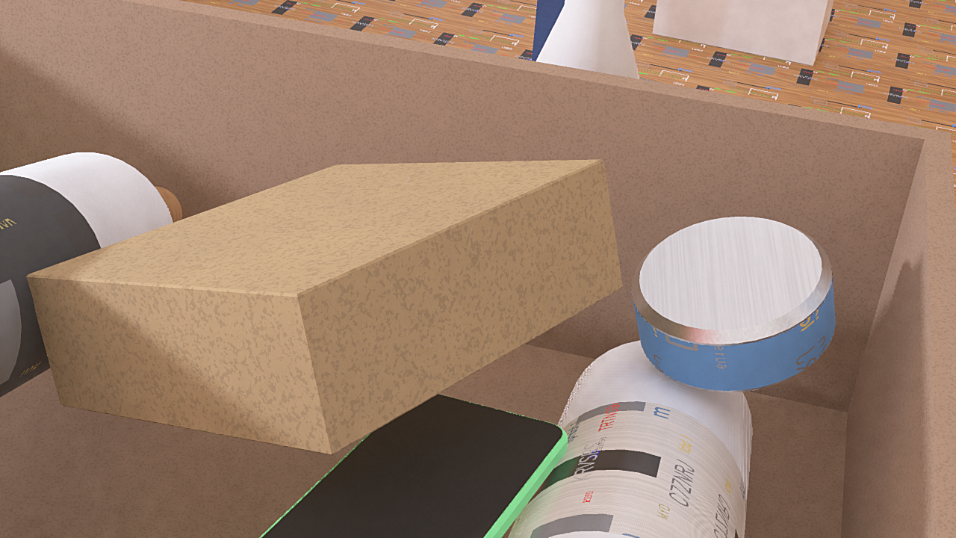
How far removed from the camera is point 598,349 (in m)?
0.742

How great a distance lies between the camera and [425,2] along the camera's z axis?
3240 mm

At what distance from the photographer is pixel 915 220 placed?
0.603 meters

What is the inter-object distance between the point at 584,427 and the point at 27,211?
0.243 meters

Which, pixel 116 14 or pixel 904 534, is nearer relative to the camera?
pixel 904 534

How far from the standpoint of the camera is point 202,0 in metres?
3.165

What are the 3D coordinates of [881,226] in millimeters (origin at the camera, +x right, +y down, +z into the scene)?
(199, -21, 658)

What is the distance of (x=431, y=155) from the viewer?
704mm

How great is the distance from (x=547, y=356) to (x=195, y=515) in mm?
219

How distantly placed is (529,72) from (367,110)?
92 mm

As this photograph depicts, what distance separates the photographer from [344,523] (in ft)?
1.499

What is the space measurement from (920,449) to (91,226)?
35.1 cm

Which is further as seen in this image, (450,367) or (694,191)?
(694,191)

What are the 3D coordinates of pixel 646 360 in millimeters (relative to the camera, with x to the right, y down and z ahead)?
(75, 41, 593)

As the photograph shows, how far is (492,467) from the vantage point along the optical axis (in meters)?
0.494

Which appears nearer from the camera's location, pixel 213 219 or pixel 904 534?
pixel 904 534

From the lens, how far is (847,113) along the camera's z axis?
2.879 m
